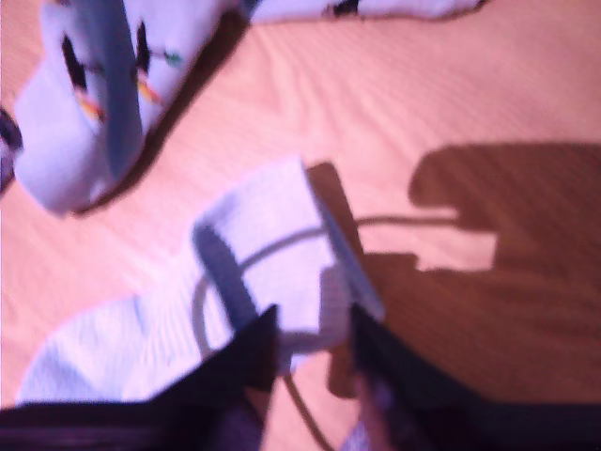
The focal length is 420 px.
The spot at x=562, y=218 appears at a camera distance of 0.18 meters.
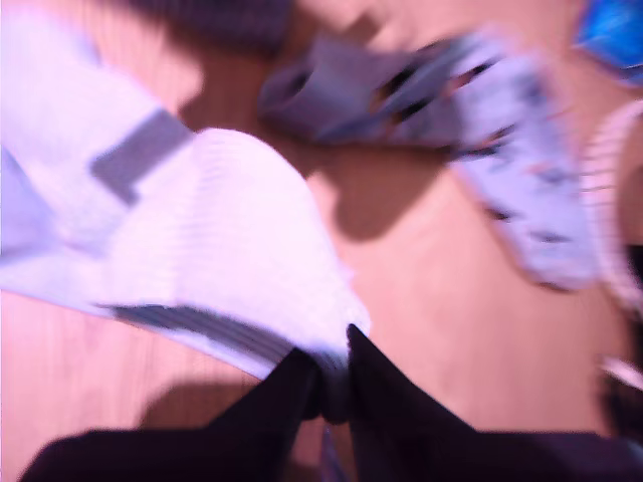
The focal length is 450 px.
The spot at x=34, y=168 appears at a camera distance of 0.17 meters.
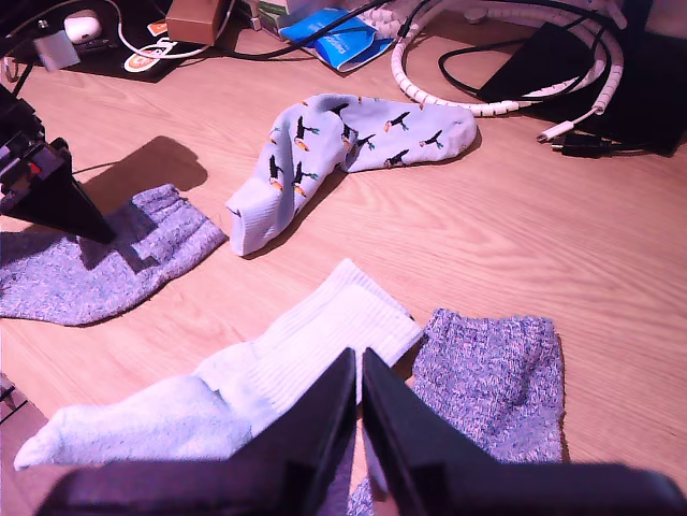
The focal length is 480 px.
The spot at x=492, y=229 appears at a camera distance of 0.38 meters.
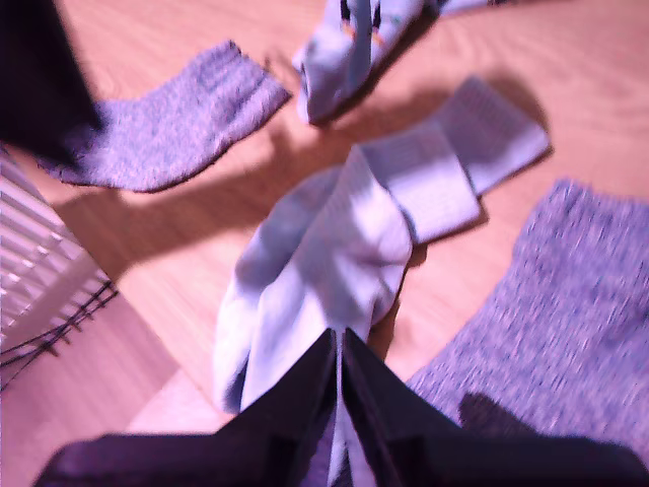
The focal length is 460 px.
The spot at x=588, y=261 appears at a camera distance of 0.21 meters.
